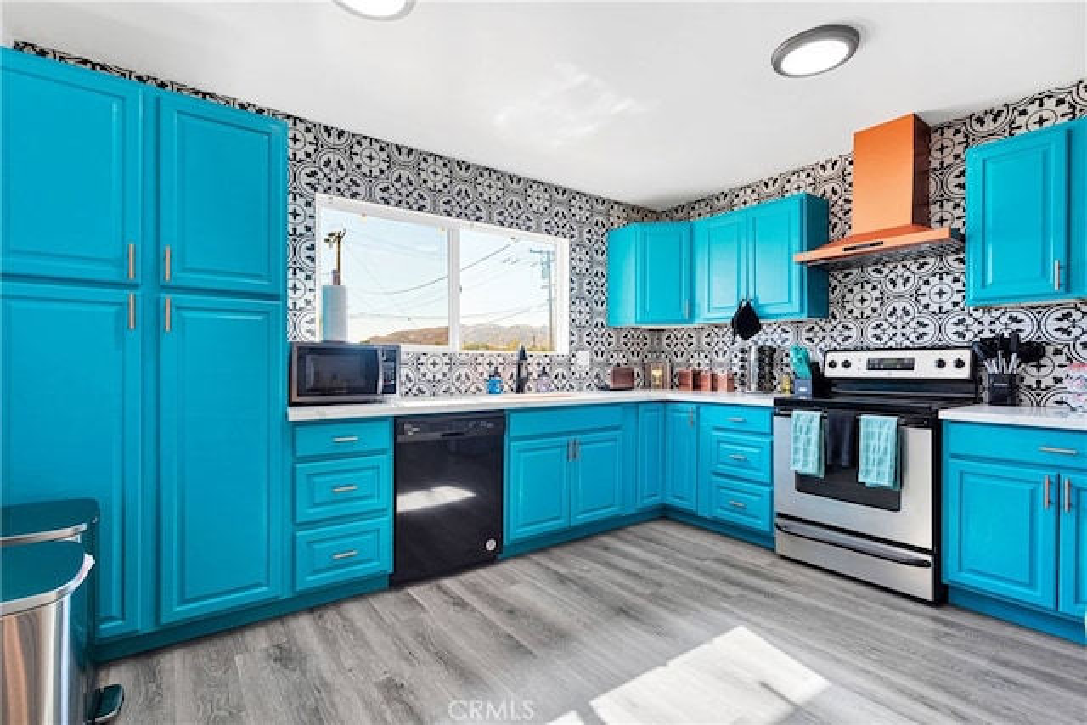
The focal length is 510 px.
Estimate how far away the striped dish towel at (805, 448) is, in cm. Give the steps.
Edge pixels: (807, 410), (807, 476)
True size ≈ 35.8 cm
Size in the image = 476 − 410 = 66 px
Depth = focal length × true size / size in the image = 510 × 35.8 / 66 = 276.6 cm
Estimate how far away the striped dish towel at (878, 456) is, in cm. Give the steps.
Edge pixels: (880, 415), (878, 487)
True size ≈ 35.6 cm
Size in the image = √((880 − 878)² + (487 − 415)²) = 72 px
Depth = focal length × true size / size in the image = 510 × 35.6 / 72 = 252.2 cm
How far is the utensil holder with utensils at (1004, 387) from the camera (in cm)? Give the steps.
Edge pixels: (1002, 372), (1002, 405)
True size ≈ 16.6 cm
Size in the image = 405 − 372 = 33 px
Depth = focal length × true size / size in the image = 510 × 16.6 / 33 = 256.5 cm
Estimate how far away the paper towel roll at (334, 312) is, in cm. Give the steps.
Edge pixels: (334, 284), (334, 341)
True size ≈ 29.9 cm
Size in the image = 341 − 284 = 57 px
Depth = focal length × true size / size in the image = 510 × 29.9 / 57 = 267.5 cm
